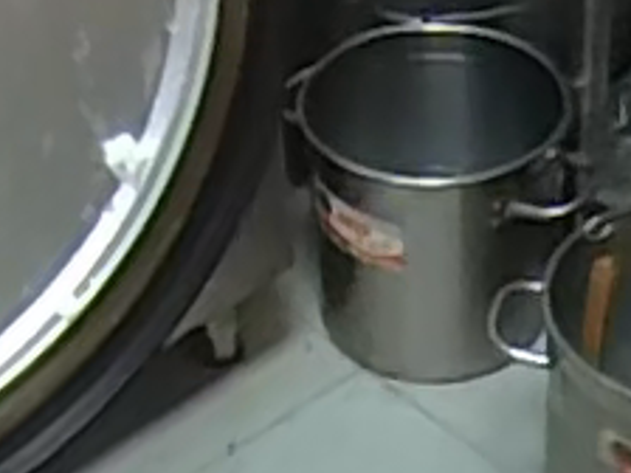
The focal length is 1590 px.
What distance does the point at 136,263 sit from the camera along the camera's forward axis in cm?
62.5

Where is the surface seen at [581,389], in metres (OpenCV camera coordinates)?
(0.248, 0.143, 1.470)

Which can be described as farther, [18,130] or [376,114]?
[376,114]

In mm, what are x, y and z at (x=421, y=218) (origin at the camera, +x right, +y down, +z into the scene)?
(118, -20, 1769)

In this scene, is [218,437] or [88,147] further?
[218,437]

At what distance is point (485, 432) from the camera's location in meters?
1.866

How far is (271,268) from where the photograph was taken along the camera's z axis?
6.340 ft

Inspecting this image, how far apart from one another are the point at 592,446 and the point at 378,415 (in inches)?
16.23

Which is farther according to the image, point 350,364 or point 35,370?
point 350,364

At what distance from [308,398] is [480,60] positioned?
0.455 metres

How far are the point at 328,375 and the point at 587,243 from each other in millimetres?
438

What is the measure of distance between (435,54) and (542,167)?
0.673ft

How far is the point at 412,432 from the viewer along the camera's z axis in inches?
73.85

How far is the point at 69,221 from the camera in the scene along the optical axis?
1.959 feet

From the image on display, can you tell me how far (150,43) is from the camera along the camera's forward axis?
0.582m

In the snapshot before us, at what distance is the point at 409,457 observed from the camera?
1.857m

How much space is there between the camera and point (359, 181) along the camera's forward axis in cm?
175.1

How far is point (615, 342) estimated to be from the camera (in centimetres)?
172.3

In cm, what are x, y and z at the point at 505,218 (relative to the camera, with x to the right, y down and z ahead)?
(21.4, -2.1, 178.3)

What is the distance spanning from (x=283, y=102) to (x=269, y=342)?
11.80 inches

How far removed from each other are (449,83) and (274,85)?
0.686 feet
